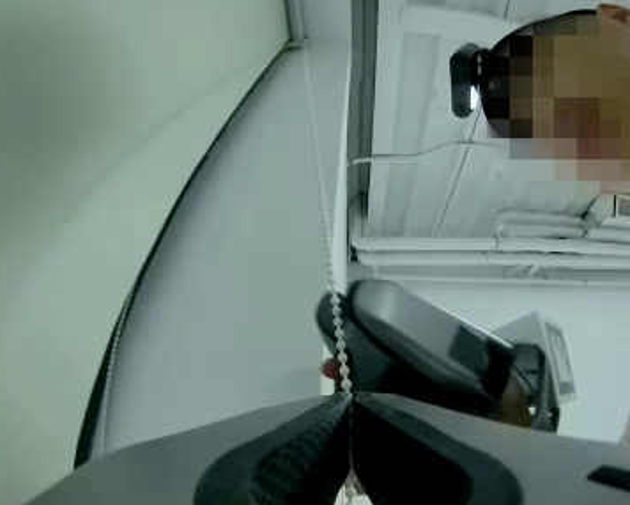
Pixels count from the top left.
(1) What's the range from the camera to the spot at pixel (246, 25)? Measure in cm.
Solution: 53.1 centimeters
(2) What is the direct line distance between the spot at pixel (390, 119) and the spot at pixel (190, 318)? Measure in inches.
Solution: 50.0 inches
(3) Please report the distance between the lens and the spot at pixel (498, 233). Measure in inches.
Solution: 60.1 inches
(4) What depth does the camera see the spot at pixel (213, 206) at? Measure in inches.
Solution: 14.8 inches
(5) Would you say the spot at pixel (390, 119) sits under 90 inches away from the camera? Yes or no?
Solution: yes
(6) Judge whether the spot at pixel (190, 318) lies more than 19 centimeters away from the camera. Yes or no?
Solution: yes
